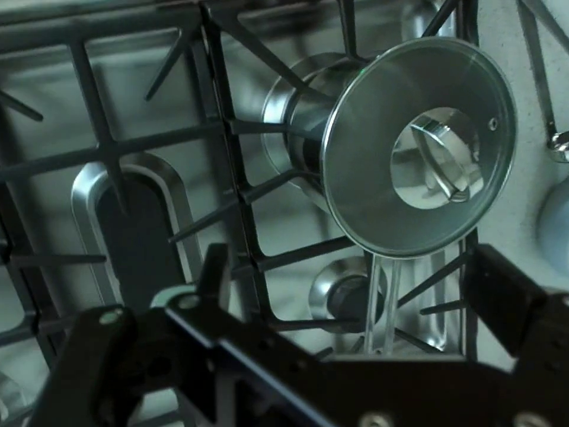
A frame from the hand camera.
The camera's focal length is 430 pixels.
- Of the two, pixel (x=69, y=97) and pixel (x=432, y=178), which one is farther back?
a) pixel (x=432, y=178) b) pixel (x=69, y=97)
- b) pixel (x=69, y=97)
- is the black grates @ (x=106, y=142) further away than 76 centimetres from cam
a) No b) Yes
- a) No
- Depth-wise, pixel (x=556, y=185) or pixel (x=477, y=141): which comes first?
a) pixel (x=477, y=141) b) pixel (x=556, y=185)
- a) pixel (x=477, y=141)
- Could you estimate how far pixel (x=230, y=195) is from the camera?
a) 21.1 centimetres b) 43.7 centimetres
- b) 43.7 centimetres
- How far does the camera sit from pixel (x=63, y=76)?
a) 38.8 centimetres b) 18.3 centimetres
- a) 38.8 centimetres
